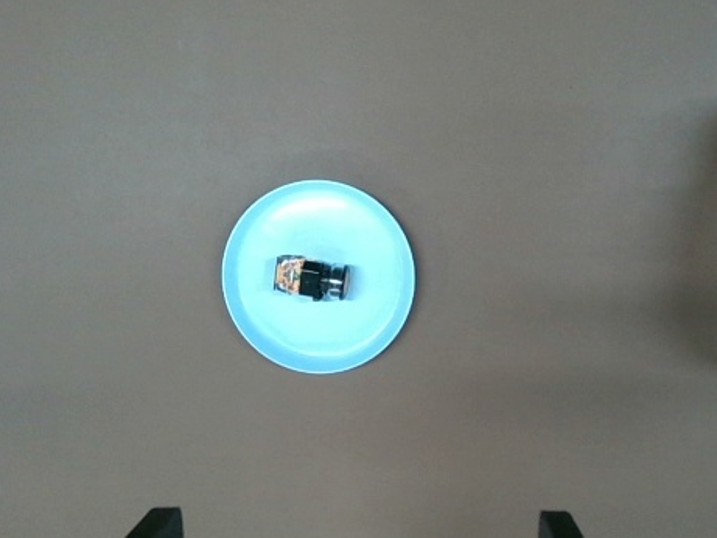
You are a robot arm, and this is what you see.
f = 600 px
Query: How far into the scene is the spot at pixel <0, 305>, counting from the camera, in millimeters? No need to be exact. Leave out the unit.
Result: 639
Query: Does the spot at pixel <576, 401> fall at a range of less than 1000 millimeters from the camera?
Result: yes
Query: Q: distance between the spot at pixel <627, 146> and the spot at pixel <302, 459>, in millimeters? No need to be exact. Leave out the unit.
Result: 444
Query: depth of the spot at pixel <76, 159>
Measure in millimeters. No need to be exact. Leave out the unit.
Result: 617
Query: Find the depth of the spot at pixel <560, 333>. Measure in millimeters. No need to be exact. Leave out the unit.
Result: 577
Query: What depth would a depth sensor at the camera report for the spot at pixel <302, 459>, in millimeters? No need to be exact. Leave out the unit.
Result: 616
